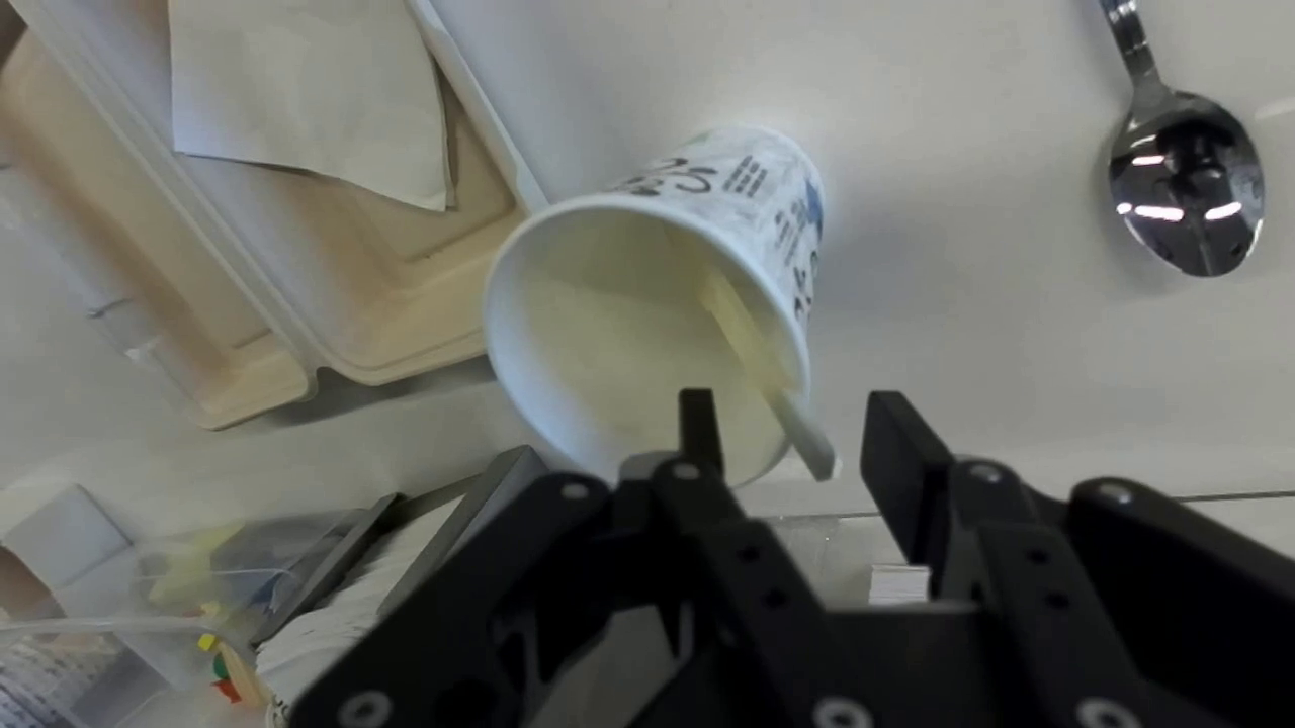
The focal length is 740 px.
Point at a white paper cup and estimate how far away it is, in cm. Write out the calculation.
Position in the image: (749, 193)
Endpoints: (485, 321), (811, 303)
Span in pixels = √((811 − 485)² + (321 − 303)²) = 326 px
True span ≈ 8.6 cm
Distance from the camera = focal length × true span / span in pixels = 740 × 8.6 / 326 = 19.5 cm
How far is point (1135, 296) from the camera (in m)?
0.247
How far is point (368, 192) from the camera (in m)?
0.329
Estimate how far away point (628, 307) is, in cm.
22.4
